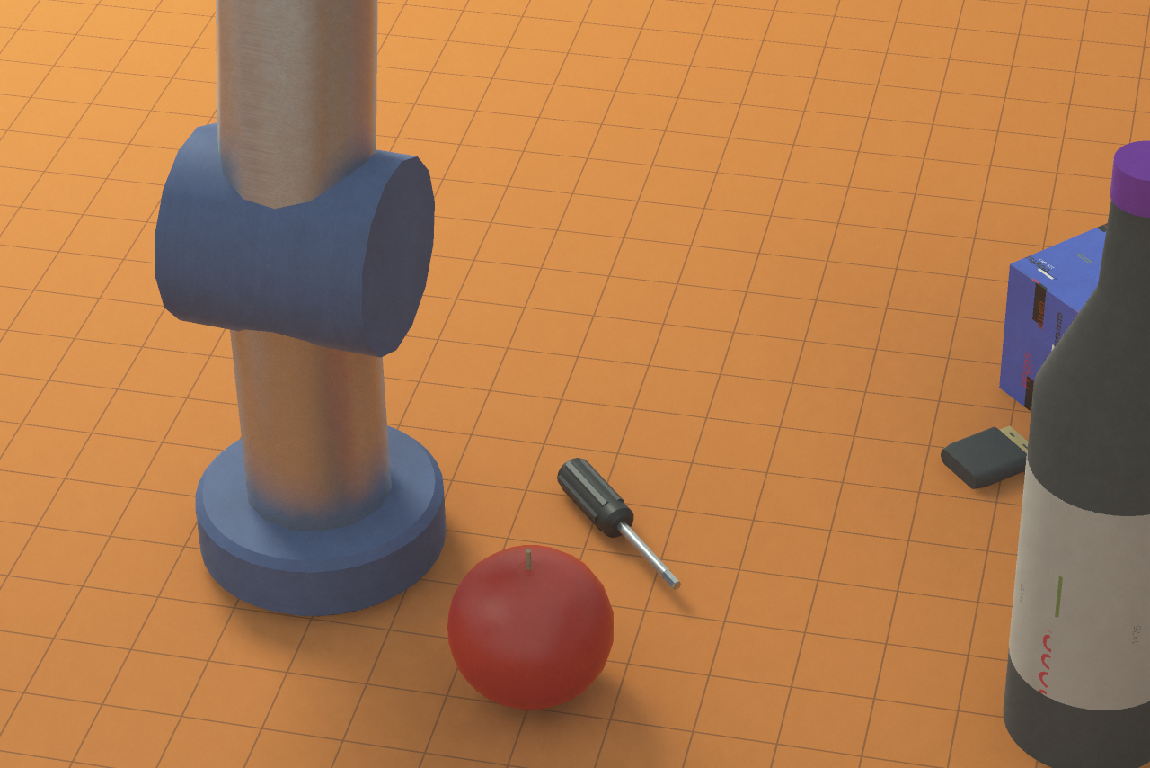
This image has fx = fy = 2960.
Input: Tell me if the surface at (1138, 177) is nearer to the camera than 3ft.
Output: nope
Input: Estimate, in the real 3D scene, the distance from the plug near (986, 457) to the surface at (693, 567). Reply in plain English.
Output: Looks like 0.5ft.
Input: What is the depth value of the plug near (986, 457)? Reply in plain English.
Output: I'd estimate 4.9ft.
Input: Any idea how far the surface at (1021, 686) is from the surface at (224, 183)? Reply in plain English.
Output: About 1.4ft.
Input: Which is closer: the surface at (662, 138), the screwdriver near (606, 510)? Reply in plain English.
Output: the screwdriver near (606, 510)
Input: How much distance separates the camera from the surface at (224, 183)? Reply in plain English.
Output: Estimated at 4.3ft.
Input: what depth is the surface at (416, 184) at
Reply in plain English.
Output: It's about 4.4ft away.
